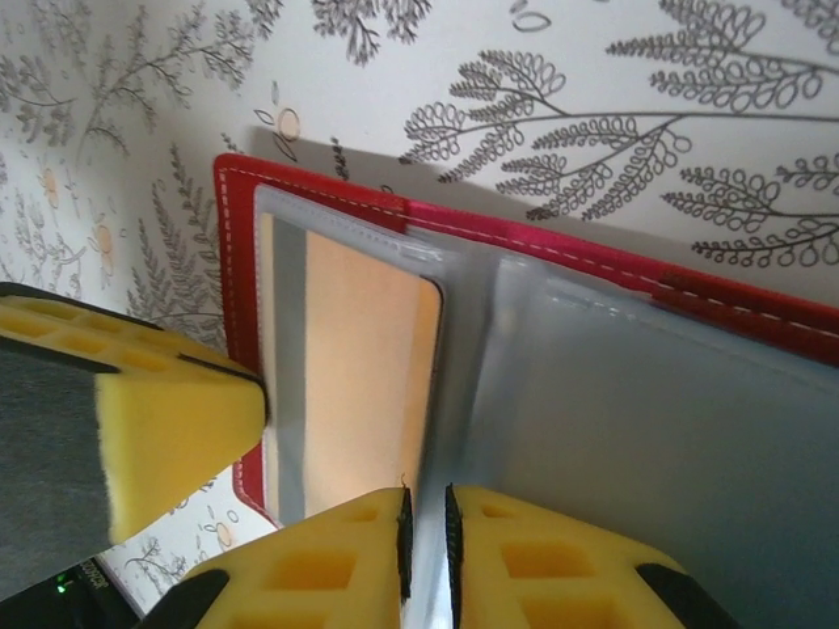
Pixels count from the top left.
* **the red cover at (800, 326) left/right from fingers:** right by 4.4 cm
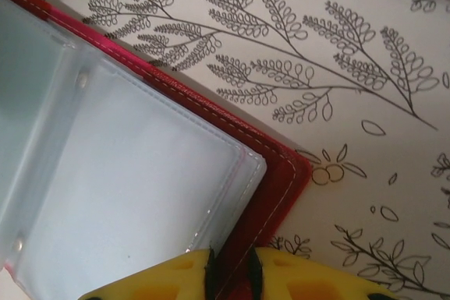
* **the wallet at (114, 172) left/right from fingers:** left by 3.8 cm
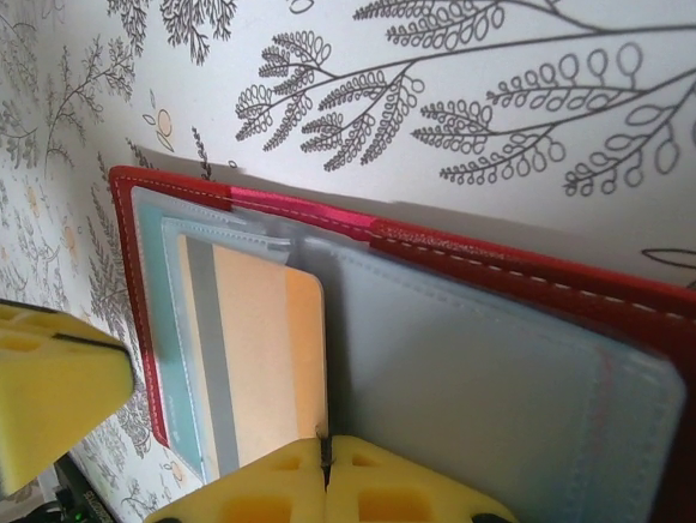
* **the wallet left/right from fingers:** right by 2.6 cm
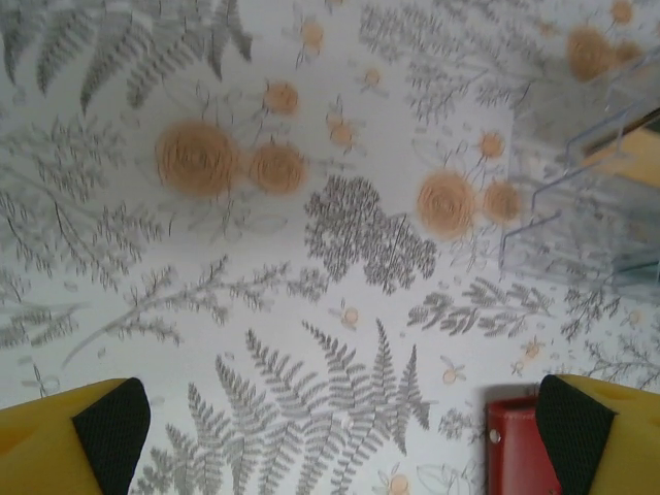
* **the red leathery card holder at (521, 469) left/right from fingers:** right by 10.7 cm
